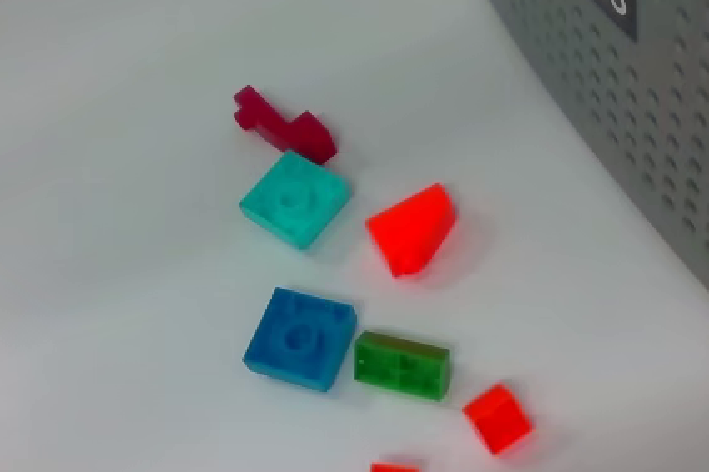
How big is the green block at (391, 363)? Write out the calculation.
Physical size ≈ 3.3 cm
Edges: (356, 355), (449, 376)
Apparent size = √((449 − 356)² + (376 − 355)²) = 95 px
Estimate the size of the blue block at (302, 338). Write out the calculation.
Physical size ≈ 3.4 cm
Edges: (258, 325), (346, 351)
Apparent size = √((346 − 258)² + (351 − 325)²) = 92 px
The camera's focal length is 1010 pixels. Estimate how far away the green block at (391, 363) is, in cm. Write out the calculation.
Depth = focal length × physical size / apparent size = 1010 × 3.3 / 95 = 35.1 cm
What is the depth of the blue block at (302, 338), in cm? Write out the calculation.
Depth = focal length × physical size / apparent size = 1010 × 3.4 / 92 = 37.3 cm
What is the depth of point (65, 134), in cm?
46.5
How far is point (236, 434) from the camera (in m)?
0.357
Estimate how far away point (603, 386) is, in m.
0.330
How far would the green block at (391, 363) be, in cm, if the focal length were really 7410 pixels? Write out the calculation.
Depth = focal length × physical size / apparent size = 7410 × 3.3 / 95 = 257.4 cm
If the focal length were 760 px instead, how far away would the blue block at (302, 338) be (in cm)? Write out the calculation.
Depth = focal length × physical size / apparent size = 760 × 3.4 / 92 = 28.1 cm
